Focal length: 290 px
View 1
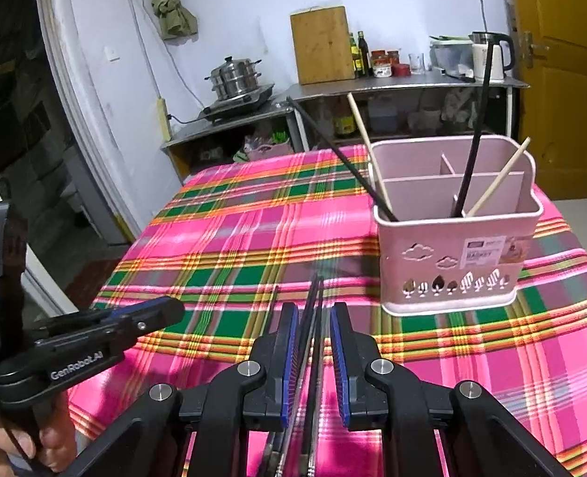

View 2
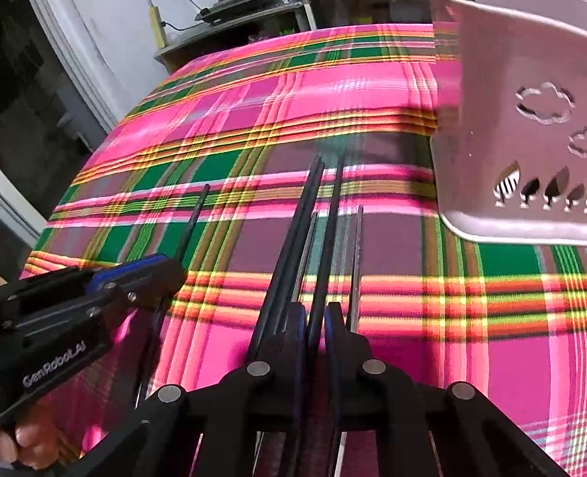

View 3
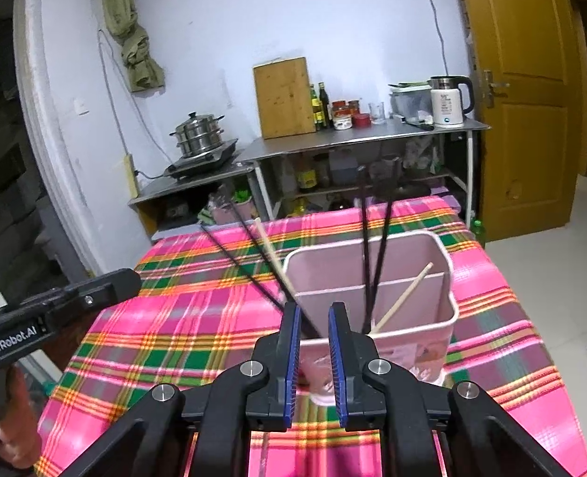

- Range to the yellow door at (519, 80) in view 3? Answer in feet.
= 3.1
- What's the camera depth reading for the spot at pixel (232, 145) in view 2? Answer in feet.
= 0.8
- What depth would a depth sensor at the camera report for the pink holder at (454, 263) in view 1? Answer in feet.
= 0.7
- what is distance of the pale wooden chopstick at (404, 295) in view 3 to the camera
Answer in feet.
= 0.6
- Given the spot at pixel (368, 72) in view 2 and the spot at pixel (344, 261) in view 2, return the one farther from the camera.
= spot at pixel (368, 72) in view 2
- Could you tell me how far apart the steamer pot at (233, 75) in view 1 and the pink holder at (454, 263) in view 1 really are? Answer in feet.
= 4.6
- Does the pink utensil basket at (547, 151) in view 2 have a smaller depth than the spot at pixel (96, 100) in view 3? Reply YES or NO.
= YES
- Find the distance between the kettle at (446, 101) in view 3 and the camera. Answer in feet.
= 3.3
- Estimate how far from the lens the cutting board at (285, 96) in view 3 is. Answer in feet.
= 4.8
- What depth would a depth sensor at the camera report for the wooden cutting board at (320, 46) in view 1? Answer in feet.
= 4.3
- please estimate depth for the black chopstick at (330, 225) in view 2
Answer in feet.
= 0.5
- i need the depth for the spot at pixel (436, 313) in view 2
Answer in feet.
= 0.4
